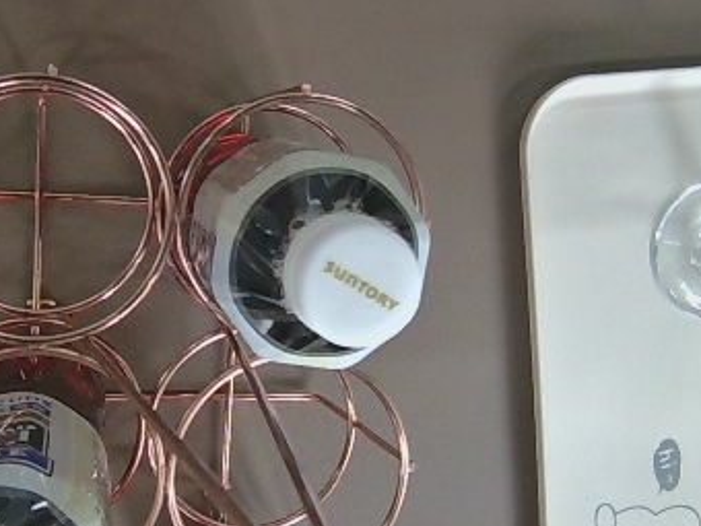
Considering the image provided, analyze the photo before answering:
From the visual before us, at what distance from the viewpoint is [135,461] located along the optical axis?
42.3cm

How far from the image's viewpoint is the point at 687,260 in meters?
0.506

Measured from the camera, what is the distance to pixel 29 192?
0.401 metres

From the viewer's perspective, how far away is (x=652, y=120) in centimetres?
49.6

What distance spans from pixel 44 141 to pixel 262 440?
16.9 centimetres

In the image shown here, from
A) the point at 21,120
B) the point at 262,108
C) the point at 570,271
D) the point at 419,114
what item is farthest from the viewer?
the point at 570,271

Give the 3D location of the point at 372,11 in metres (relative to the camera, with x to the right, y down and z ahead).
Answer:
(0.010, -0.116, 0.445)

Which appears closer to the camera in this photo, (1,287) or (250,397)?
(1,287)

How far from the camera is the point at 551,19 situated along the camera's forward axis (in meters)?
0.475

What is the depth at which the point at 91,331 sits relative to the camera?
0.409 metres

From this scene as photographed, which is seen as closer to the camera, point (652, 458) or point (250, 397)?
point (250, 397)

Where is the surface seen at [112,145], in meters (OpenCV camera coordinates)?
(-0.104, -0.052, 0.413)

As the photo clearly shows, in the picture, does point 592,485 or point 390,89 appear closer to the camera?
point 390,89

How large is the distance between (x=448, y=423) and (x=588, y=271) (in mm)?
104

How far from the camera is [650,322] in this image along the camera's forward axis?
508 mm

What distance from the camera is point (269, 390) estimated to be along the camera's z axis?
1.467 feet

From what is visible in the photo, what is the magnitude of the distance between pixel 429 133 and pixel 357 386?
0.125m

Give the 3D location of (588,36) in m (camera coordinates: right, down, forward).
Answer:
(0.115, -0.111, 0.482)

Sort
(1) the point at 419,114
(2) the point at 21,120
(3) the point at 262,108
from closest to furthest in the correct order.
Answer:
(2) the point at 21,120 → (3) the point at 262,108 → (1) the point at 419,114

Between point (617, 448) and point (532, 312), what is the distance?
90 millimetres

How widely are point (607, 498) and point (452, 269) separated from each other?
0.150m

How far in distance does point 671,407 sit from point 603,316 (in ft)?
0.213

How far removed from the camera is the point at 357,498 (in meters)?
0.467
